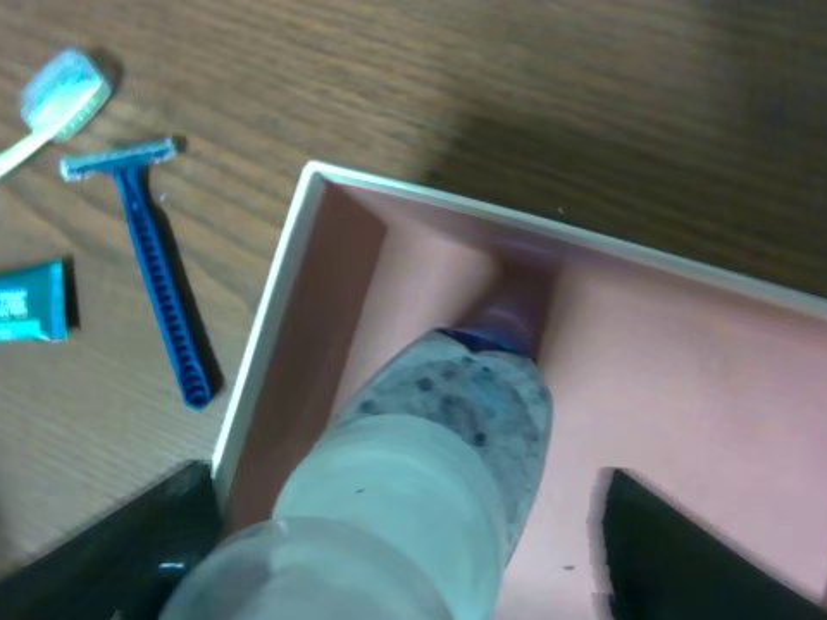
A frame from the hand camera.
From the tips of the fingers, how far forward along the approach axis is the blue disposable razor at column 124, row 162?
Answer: Around 17 cm
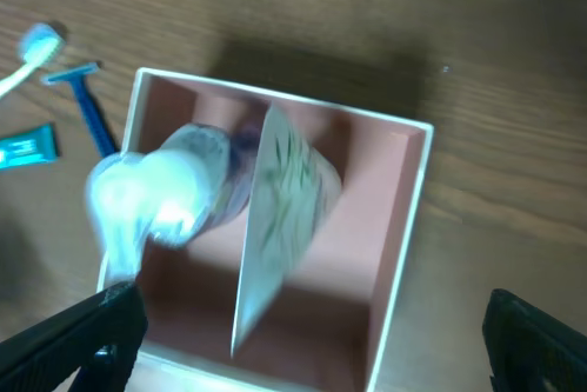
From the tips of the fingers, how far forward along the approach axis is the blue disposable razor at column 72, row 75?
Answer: Around 28 cm
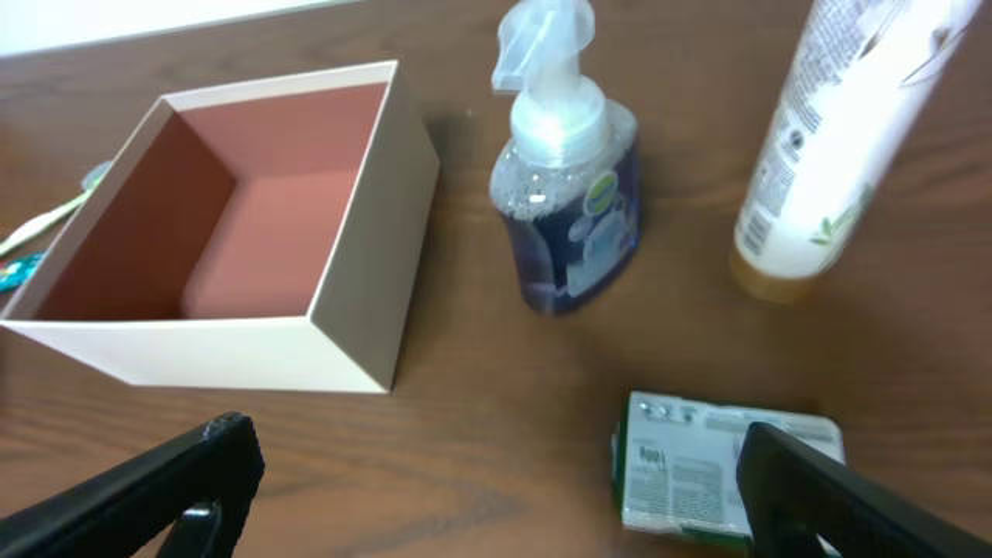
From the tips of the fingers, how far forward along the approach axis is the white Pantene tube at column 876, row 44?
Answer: Around 9 cm
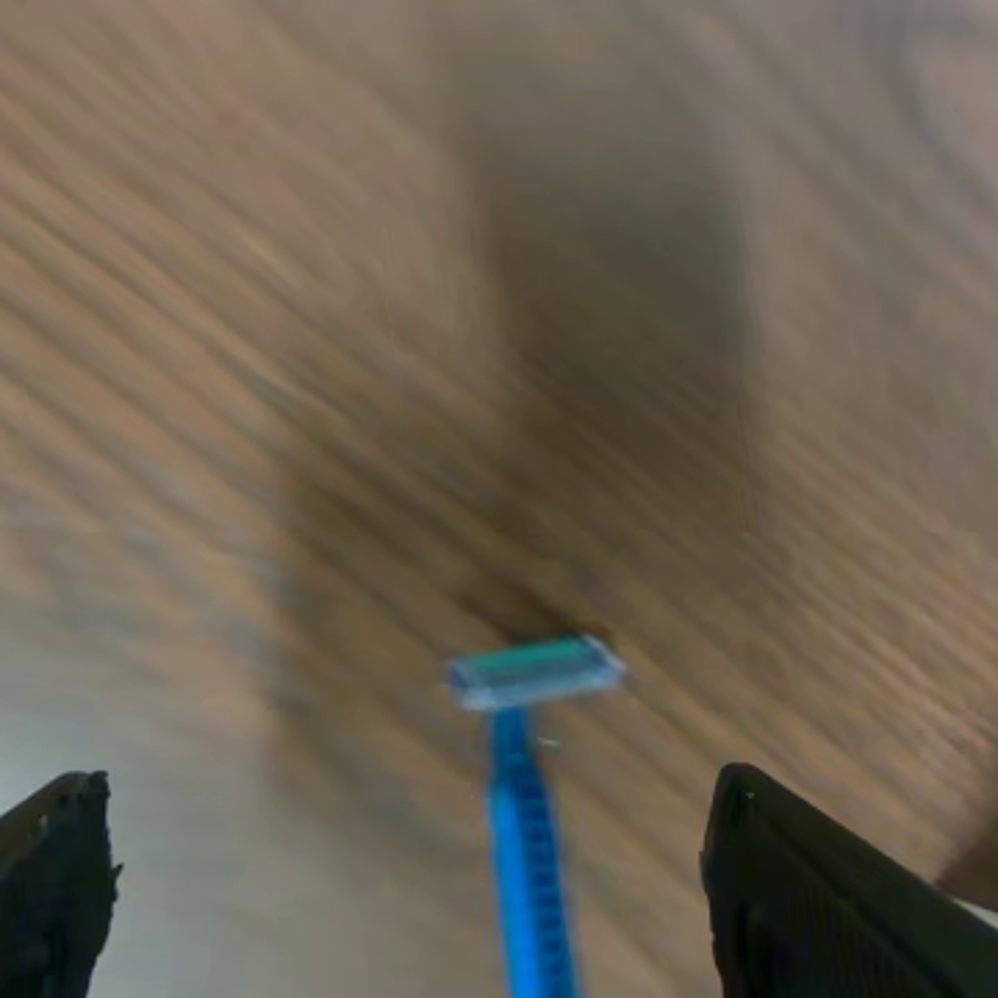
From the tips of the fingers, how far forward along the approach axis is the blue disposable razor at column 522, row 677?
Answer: Around 9 cm
